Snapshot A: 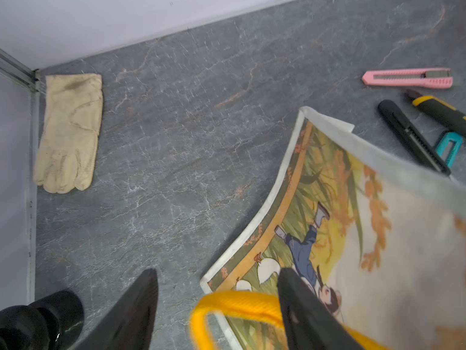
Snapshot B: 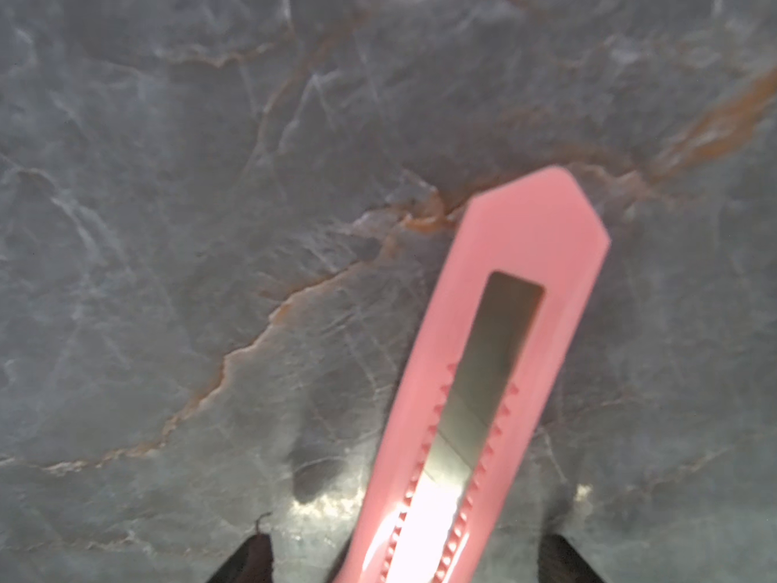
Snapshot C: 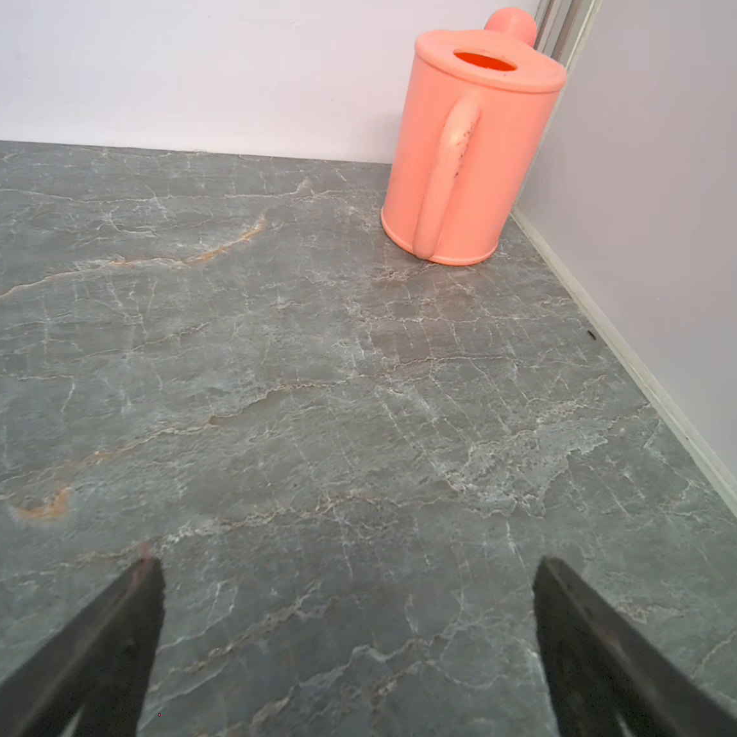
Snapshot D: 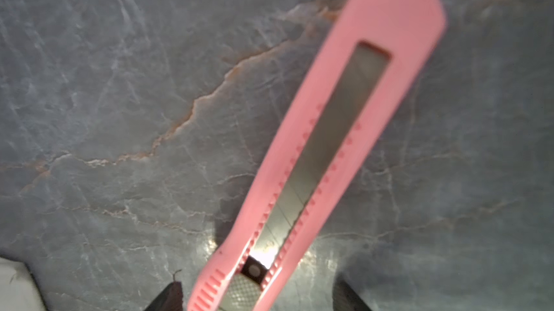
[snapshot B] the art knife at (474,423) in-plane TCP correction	0.6 inches to the right, 1.5 inches up
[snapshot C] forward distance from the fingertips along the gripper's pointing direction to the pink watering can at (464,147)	8.2 inches
